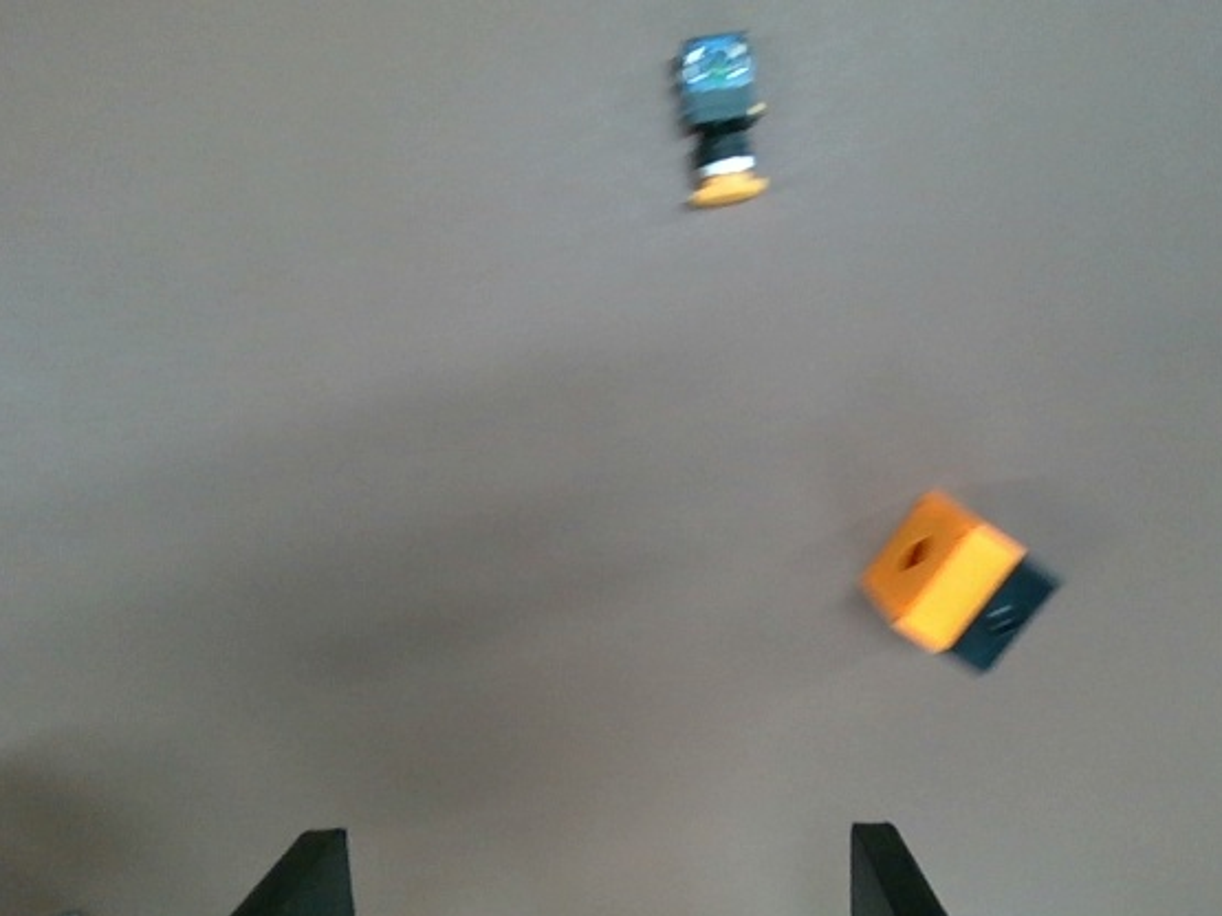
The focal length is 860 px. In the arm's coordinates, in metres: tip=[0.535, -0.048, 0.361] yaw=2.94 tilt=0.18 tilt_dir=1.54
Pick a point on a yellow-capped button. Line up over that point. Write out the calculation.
Yellow-capped button: at (721, 126)
Going straight down, the gripper lands at: (613, 455)
Gap right in the image ≈ 0.060 m
Gap up in the image ≈ 0.178 m
Image right, in the arm's axes = (cos(yaw), sin(yaw)) = (cos(2.94), sin(2.94)) = (-0.980, 0.200)
Image up, in the arm's axes = (-sin(yaw), cos(yaw)) = (-0.200, -0.980)
Move = gap right × image right + gap up × image up = 0.060 × (-0.980, 0.200) + 0.178 × (-0.200, -0.980) = (-0.094, -0.162) m
New position = tip + move = (0.535, -0.048) + (-0.094, -0.162) = (0.441, -0.210) m
Length of the move = √((-0.094)² + (-0.162)²) = 0.187 m
Lined up before the move (within 0.02 m)? 0.187 ≥ 0.02, so no
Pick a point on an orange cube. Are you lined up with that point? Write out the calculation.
Orange cube: at (952, 575)
Going straight down, the gripper lands at: (613, 455)
Gap right in the image ≈ 0.187 m
Gap up in the image ≈ -0.057 m
Image right, in the arm's axes = (cos(yaw), sin(yaw)) = (cos(2.94), sin(2.94)) = (-0.980, 0.200)
Image up, in the arm's axes = (-sin(yaw), cos(yaw)) = (-0.200, -0.980)
Move = gap right × image right + gap up × image up = 0.187 × (-0.980, 0.200) + (-0.057) × (-0.200, -0.980) = (-0.172, 0.093) m
New position = tip + move = (0.535, -0.048) + (-0.172, 0.093) = (0.363, 0.045) m
Length of the move = √((-0.172)² + 0.093²) = 0.196 m
Lined up (within 0.02 m)? 0.196 ≥ 0.02, so no
